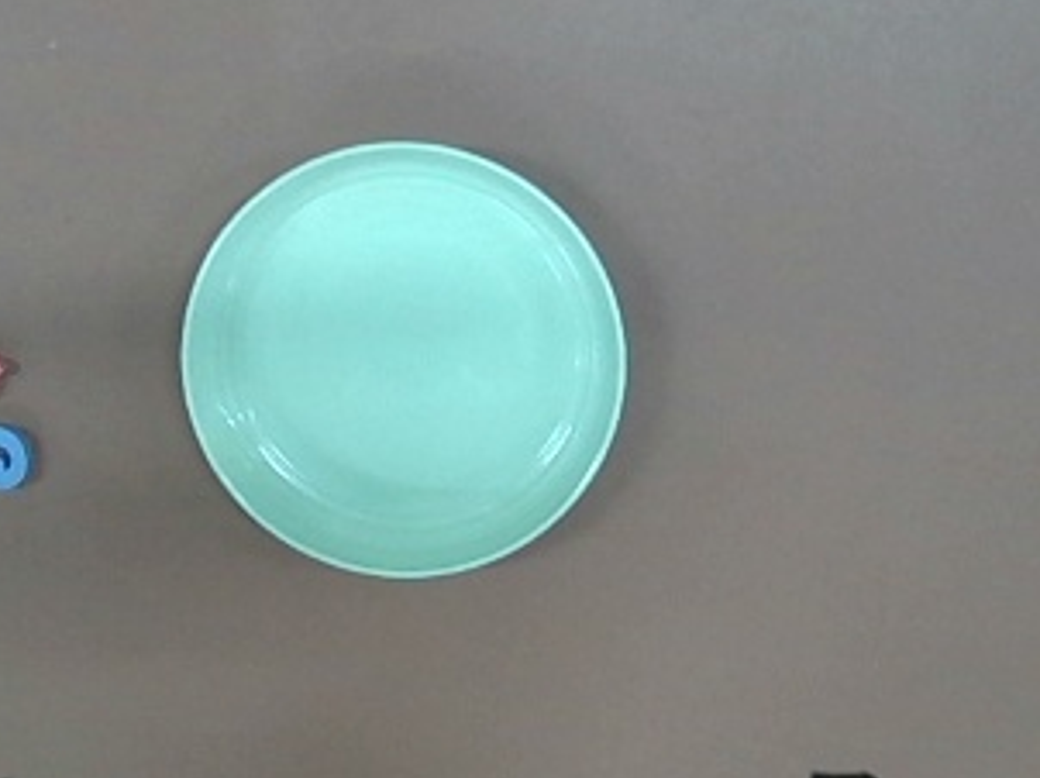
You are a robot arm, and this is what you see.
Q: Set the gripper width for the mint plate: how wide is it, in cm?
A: 19.9 centimetres
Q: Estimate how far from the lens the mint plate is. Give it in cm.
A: 61.7 centimetres
